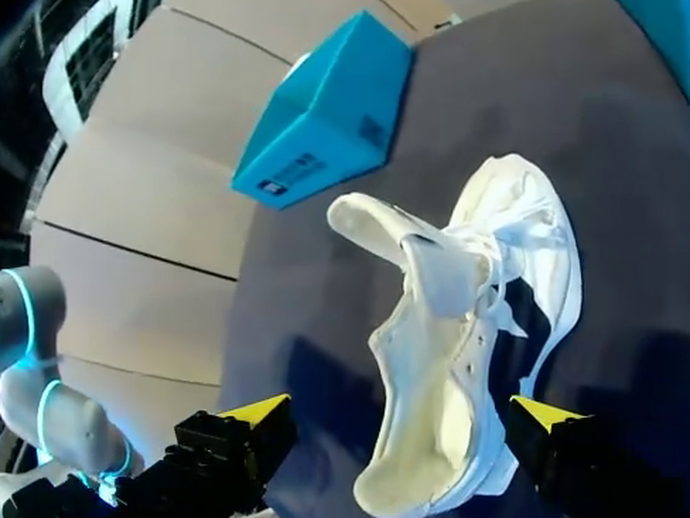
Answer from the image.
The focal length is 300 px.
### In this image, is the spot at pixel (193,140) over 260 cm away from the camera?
nope

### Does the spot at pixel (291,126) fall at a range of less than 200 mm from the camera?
nope

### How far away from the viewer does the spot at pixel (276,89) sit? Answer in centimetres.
Estimated at 68 cm.

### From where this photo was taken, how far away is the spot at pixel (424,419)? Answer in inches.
Roughly 8 in from the viewpoint.

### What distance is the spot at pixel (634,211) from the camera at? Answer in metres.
0.15 m from the camera.

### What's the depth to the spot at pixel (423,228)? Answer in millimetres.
It's about 120 mm away.

